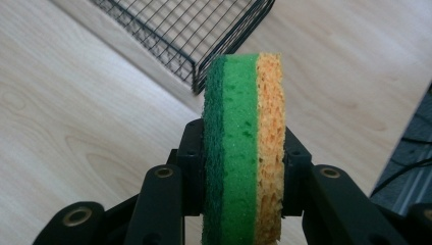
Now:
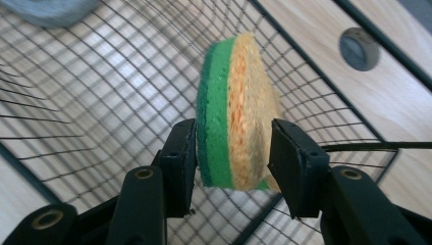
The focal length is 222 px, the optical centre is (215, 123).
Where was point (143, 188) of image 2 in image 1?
on the gripper
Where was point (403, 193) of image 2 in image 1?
[345, 34]
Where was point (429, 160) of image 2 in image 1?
[366, 9]
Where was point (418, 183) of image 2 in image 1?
[357, 26]
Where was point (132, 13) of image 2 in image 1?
out of view
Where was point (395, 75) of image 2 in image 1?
out of view
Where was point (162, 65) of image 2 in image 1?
out of view
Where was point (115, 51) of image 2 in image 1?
out of view
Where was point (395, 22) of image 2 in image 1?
out of view
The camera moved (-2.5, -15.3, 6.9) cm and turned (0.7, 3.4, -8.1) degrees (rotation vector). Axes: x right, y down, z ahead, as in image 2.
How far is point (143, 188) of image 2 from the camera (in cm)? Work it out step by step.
Same point in image 1: it moves with the camera, so can't triangulate
Estimated depth ~ 6.2 cm
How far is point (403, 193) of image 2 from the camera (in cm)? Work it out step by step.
Same point in image 1: (345, 34)
Lens distortion: small
Without the rotation = (345, 34) rotated by (-0.7, -3.4, 8.1) degrees = (338, 58)
Parallax in y = 58 - 193 = -135 px
Pixels from centre = 58 - 123 = -65 px
Depth = (focal length * move down - pixels from centre * move ahead) / parallax = (222 * (-15.3) - (-65) * 6.9) / (-135) = (-3396.6 - (-448.5)) / (-135) = -2948.1 / (-135) = 21.8 cm
